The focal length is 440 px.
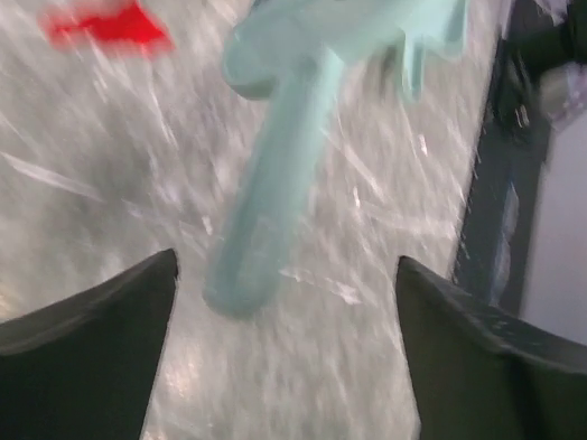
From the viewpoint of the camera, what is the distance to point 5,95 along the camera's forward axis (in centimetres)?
28.5

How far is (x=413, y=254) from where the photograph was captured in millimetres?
431

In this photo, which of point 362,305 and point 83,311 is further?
point 362,305

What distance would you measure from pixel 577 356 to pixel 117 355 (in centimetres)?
9.2

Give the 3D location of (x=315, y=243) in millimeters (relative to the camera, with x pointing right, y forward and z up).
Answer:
(19, 381, -20)

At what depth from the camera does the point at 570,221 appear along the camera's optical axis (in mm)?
553

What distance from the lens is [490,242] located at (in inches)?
18.89

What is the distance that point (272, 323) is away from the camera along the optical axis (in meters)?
0.355

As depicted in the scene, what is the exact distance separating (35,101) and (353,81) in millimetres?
268

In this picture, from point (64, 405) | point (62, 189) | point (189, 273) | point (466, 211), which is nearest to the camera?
point (64, 405)

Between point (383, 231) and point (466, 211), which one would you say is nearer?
point (383, 231)

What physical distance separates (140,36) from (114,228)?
147 millimetres

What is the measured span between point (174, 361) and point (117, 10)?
26.1 cm

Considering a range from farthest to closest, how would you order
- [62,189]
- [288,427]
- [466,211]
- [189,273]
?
[466,211] > [288,427] > [189,273] > [62,189]

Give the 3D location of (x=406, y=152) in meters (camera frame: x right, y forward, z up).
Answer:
(0.114, 0.440, 0.068)

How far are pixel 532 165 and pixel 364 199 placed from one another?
261mm

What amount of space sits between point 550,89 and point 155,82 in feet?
1.645

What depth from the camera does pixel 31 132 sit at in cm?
29.1

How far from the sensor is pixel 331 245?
0.388 metres

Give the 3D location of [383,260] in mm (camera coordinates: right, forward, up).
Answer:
(85, 413, -38)

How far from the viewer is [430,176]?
45.3 centimetres

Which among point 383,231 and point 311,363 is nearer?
point 311,363

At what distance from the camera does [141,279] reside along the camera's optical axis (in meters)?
0.115
